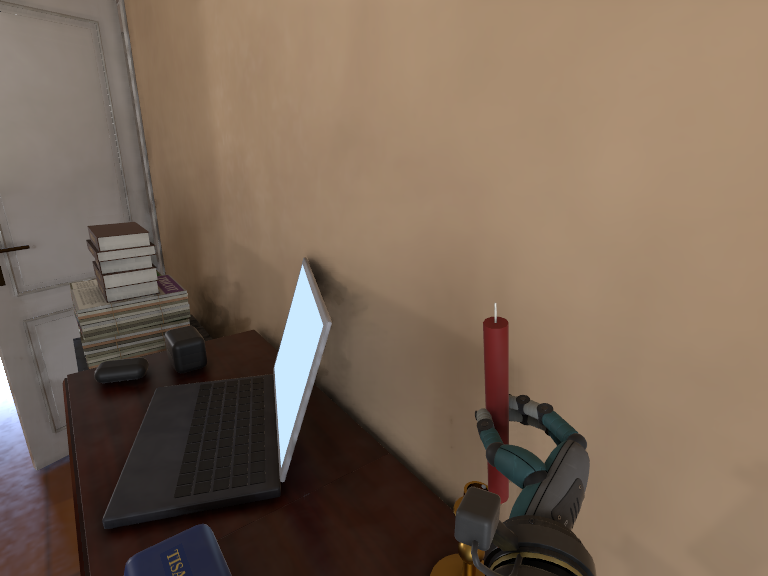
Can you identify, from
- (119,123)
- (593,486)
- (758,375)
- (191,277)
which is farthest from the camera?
(119,123)

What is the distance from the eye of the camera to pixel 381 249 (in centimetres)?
67.6

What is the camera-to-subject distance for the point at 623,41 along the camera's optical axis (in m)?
0.35

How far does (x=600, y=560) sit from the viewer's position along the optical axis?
46.0 cm

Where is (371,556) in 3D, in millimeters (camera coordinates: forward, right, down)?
(557, -16, 345)

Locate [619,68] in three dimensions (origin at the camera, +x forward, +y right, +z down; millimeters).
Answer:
(359, 196, -182)

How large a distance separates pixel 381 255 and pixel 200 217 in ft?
3.46

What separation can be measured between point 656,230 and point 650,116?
92 millimetres

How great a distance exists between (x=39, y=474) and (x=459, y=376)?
7.558 feet

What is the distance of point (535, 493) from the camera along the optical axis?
0.29 m

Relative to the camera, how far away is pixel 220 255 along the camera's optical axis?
4.560 ft

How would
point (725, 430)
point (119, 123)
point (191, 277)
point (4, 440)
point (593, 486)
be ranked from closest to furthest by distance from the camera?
point (725, 430) < point (593, 486) < point (191, 277) < point (119, 123) < point (4, 440)

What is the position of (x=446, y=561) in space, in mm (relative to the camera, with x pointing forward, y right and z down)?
(540, 78, 341)

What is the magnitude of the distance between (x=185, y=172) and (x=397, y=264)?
1.22 meters

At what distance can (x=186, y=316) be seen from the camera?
4.434ft

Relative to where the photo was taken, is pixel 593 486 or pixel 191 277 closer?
pixel 593 486

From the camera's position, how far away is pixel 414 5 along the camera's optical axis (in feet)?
1.74

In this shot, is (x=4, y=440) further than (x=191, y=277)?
Yes

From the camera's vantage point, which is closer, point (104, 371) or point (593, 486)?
point (593, 486)

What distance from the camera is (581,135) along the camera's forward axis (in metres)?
0.40

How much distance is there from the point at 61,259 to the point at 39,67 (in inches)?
30.51

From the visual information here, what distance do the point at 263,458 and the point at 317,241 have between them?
0.40 meters

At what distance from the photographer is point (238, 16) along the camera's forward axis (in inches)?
37.26
